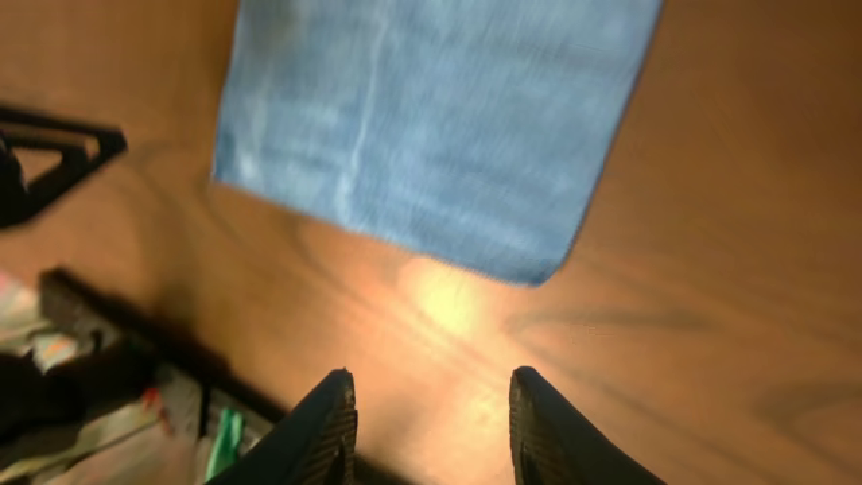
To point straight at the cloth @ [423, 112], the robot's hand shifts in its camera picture up.
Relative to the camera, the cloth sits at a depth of 284 mm.
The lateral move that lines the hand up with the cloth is 4 mm to the left.
